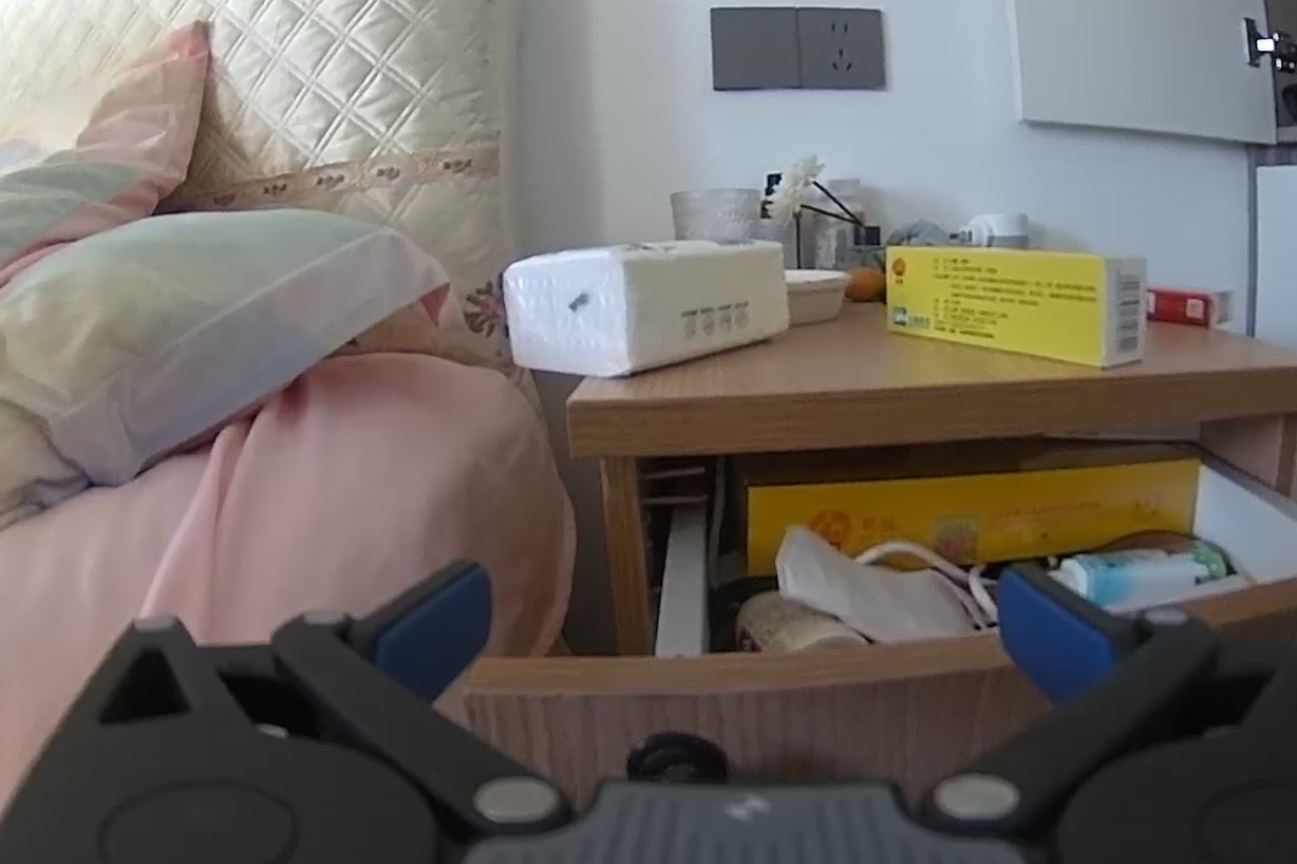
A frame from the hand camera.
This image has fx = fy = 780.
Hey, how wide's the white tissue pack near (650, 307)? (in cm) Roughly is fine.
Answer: 6 cm
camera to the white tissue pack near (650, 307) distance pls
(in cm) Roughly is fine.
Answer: 36 cm
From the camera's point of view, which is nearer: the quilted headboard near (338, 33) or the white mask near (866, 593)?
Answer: The white mask
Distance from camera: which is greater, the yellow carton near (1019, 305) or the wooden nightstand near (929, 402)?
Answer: The yellow carton
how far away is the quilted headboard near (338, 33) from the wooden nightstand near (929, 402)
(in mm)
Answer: 584 mm
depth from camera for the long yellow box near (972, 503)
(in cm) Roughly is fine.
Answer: 39 cm
